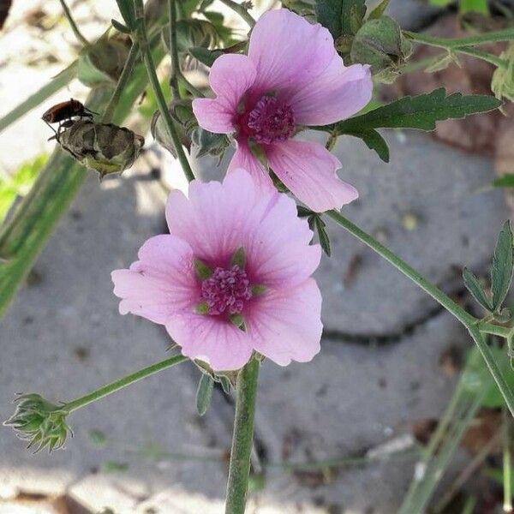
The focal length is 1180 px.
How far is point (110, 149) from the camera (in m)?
0.254
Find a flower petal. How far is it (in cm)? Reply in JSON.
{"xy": [278, 244], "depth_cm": 24.3}
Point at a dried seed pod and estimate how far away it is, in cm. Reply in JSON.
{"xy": [101, 146], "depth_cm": 25.3}
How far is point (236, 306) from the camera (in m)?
0.253
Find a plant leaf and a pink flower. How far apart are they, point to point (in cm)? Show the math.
Plant leaf: pixel (417, 111), depth ≈ 25.9 cm
Pink flower: pixel (229, 276), depth ≈ 25.4 cm
Difference across the image ≈ 5.5 cm
Depth difference = 25.9 − 25.4 = 0.5 cm
Total distance = √(difference across the image² + depth difference²) = √(5.5² + 0.5²) = 5.5 cm
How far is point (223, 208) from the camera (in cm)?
24.1
